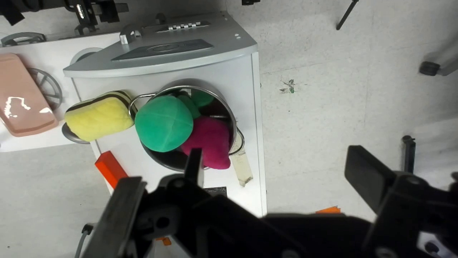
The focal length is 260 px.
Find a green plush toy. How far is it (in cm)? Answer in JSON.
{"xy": [164, 124], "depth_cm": 27.4}
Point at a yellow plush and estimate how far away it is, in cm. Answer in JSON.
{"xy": [97, 117], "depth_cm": 31.5}
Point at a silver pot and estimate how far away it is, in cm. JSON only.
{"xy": [172, 158], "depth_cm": 35.2}
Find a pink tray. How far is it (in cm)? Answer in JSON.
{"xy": [27, 116], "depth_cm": 72.5}
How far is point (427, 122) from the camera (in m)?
1.24
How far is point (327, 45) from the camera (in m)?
1.08
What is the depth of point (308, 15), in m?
1.04
